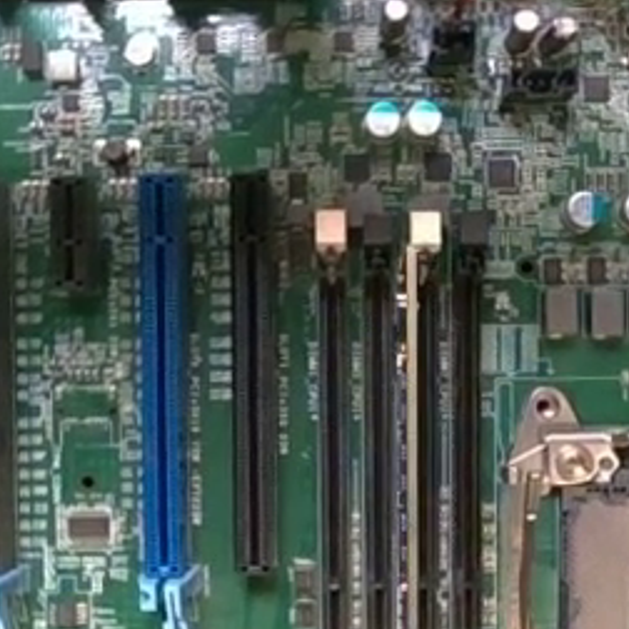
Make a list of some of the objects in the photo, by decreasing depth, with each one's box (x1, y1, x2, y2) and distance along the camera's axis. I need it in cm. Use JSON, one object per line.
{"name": "black memory slot", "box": [230, 172, 280, 582], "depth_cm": 22.5}
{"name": "black expansion slot", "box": [47, 175, 107, 297], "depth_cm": 22.1}

